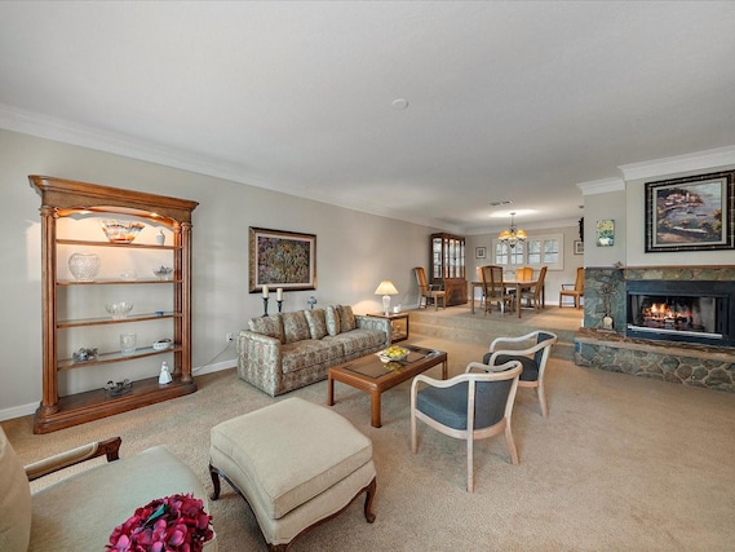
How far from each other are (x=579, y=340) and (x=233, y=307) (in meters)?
4.76

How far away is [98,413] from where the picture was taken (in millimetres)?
2809

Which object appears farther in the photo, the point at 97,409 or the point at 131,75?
the point at 97,409

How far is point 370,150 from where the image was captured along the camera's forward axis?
11.7 ft

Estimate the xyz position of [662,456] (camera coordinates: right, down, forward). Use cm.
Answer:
(211, 129, 219)

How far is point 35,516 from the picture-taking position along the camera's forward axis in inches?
45.2

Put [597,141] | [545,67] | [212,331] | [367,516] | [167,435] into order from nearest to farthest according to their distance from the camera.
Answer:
[367,516]
[545,67]
[167,435]
[597,141]
[212,331]

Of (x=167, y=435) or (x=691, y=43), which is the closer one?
(x=691, y=43)

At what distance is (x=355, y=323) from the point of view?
4875 millimetres

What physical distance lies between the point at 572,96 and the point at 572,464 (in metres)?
2.76

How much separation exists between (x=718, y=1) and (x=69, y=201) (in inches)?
182

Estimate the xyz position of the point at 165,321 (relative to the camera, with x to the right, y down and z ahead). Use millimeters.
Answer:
(-2325, 522, 3638)

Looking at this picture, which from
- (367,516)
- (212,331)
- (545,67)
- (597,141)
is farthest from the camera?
(212,331)

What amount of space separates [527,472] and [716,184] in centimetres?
420

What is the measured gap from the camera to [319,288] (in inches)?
208

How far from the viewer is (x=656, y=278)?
3952mm

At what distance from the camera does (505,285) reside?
636cm

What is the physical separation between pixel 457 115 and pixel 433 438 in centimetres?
275

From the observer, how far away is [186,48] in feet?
6.51

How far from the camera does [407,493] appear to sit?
1872 millimetres

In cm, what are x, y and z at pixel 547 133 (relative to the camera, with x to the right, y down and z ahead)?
(182, -143, 311)

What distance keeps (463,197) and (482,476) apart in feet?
15.4

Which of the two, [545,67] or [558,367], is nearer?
[545,67]
